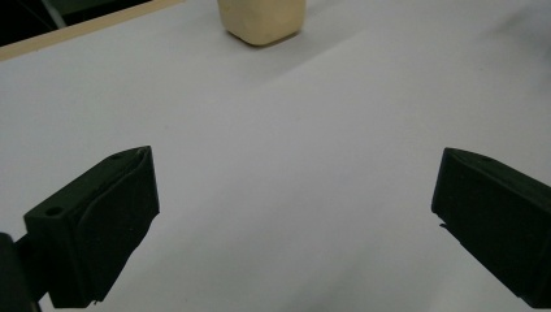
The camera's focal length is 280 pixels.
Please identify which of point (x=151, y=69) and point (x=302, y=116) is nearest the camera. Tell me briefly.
Point (x=302, y=116) is closest.

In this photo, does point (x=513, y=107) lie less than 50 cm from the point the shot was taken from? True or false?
True

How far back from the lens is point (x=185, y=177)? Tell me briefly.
Roughly 20 cm from the viewpoint.

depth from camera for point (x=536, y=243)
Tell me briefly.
Depth: 6 cm.

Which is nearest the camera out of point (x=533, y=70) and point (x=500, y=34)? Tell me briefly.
Point (x=533, y=70), it seems.

